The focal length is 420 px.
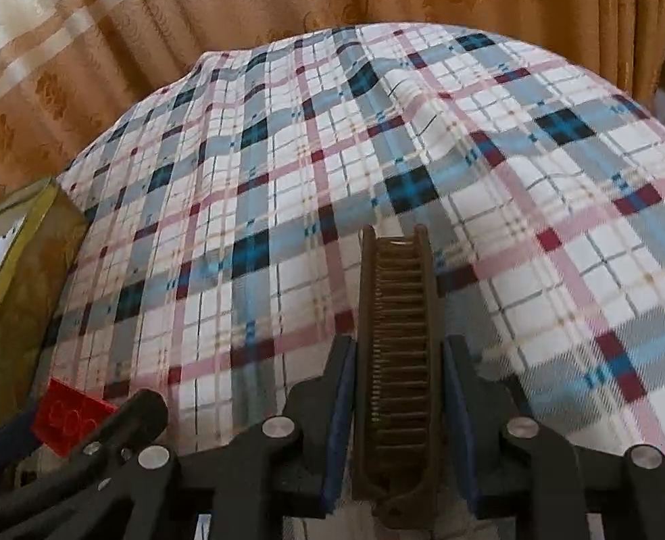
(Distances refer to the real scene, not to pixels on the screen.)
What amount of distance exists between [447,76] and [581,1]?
1.574 feet

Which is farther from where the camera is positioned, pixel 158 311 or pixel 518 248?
pixel 158 311

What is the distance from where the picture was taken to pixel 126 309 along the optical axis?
0.213 meters

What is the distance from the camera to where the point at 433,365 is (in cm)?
10.9

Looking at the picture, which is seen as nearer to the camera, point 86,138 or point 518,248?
point 518,248

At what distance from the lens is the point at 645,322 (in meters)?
0.101

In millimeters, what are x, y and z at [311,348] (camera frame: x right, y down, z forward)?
(-8, 29, 155)

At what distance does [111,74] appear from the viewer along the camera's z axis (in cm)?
50.2

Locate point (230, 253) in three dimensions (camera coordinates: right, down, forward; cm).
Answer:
(-5.2, -0.8, 20.5)

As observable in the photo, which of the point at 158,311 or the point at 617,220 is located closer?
the point at 617,220

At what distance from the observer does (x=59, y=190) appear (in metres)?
0.262

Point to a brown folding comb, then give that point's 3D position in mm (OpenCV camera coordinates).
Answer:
(396, 316), at (19, 14, 123)

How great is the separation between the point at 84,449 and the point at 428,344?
11.0cm

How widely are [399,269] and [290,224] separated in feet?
0.273

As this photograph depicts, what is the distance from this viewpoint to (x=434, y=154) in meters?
0.187

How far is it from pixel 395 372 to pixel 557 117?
142 mm

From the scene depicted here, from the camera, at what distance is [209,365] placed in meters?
0.169

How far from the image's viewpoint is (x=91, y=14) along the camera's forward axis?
43.6cm
